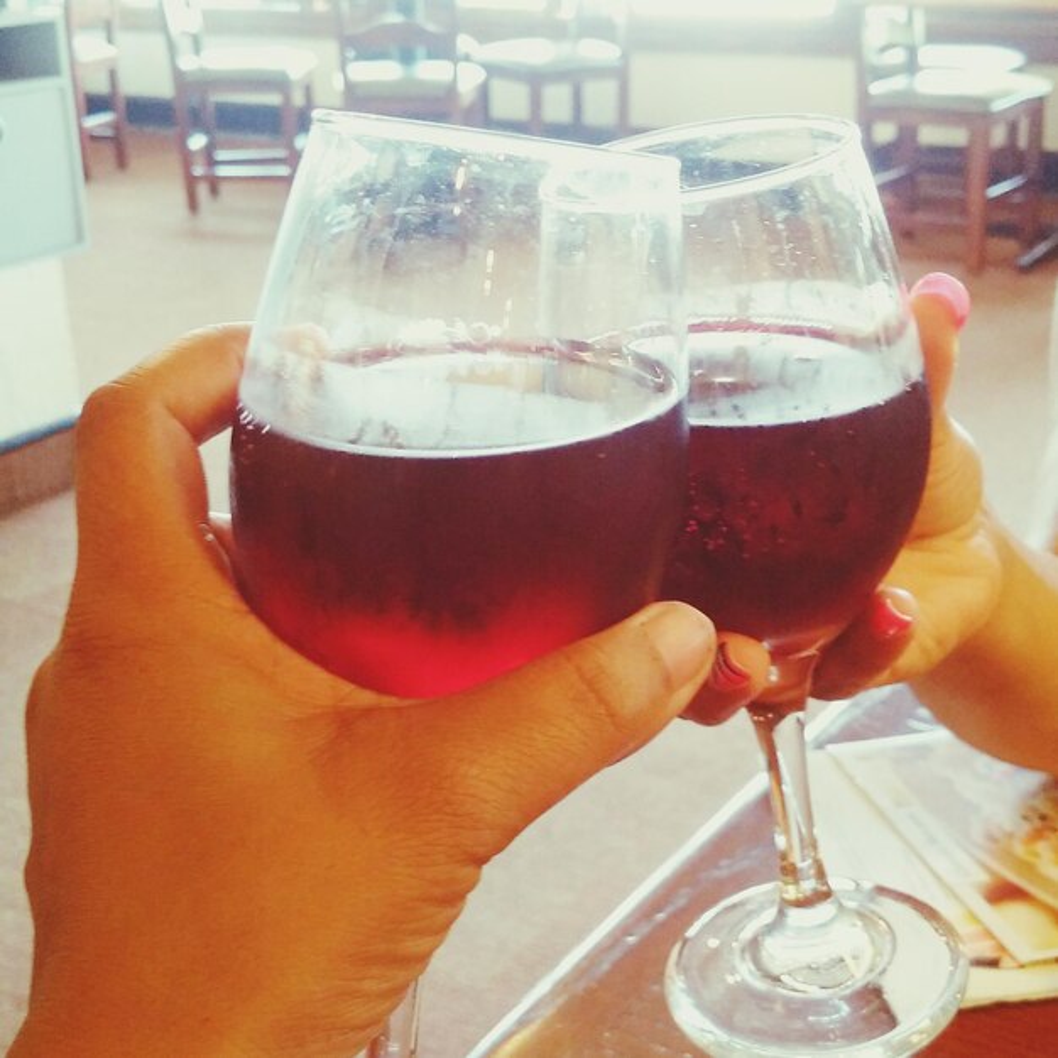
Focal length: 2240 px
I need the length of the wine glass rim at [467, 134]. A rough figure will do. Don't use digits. Six centimetres.
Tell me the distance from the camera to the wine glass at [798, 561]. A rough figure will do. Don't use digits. Forty-two centimetres.
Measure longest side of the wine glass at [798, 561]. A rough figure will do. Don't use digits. Eighteen centimetres.
